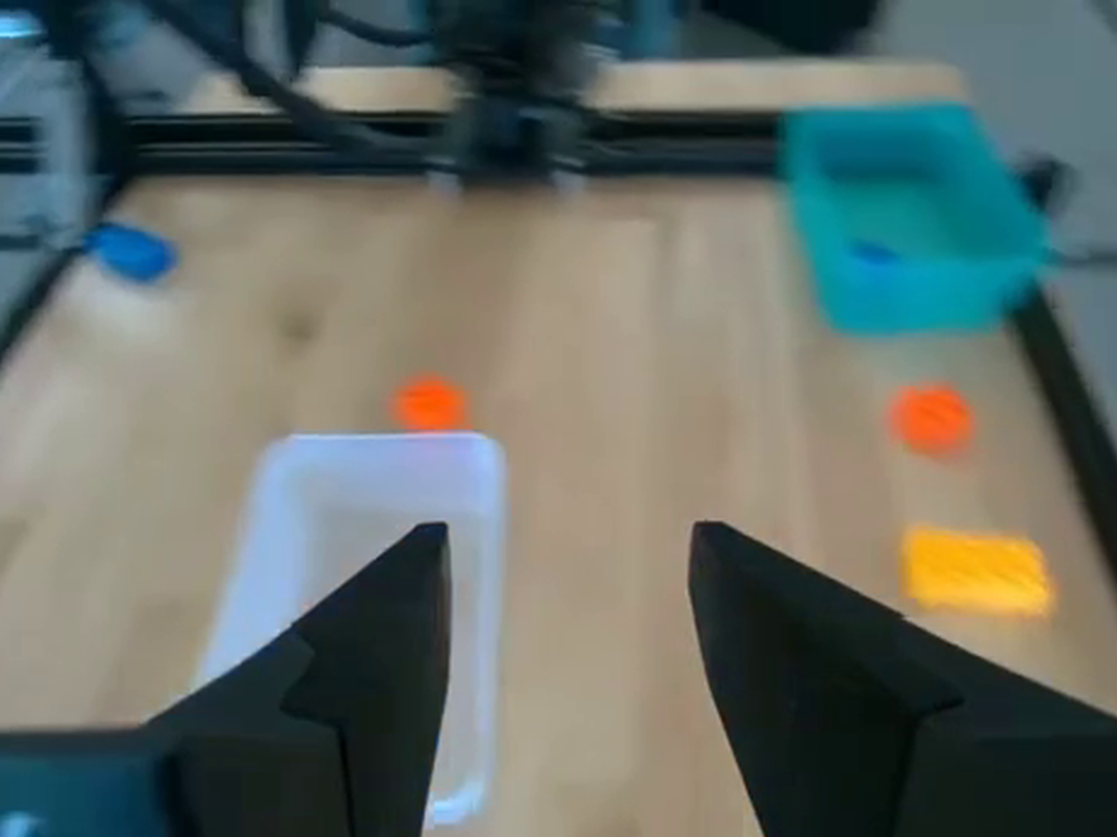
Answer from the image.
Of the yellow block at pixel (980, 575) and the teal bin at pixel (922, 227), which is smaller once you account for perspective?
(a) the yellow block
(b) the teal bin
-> (a) the yellow block
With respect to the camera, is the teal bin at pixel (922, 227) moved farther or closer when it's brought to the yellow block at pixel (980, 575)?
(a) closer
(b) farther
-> (a) closer
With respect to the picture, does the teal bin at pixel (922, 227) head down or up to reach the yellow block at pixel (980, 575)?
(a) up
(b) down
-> (b) down
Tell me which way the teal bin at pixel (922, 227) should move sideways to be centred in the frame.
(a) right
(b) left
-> (b) left
